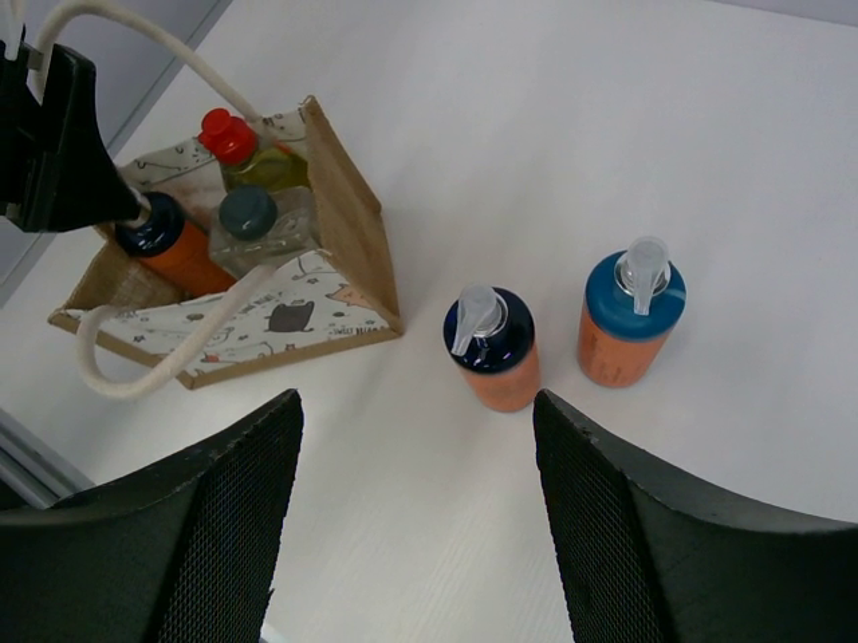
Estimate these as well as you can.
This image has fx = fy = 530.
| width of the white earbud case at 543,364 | not in view |
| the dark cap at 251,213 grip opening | 1.4 in |
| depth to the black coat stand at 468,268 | black coat stand not visible |
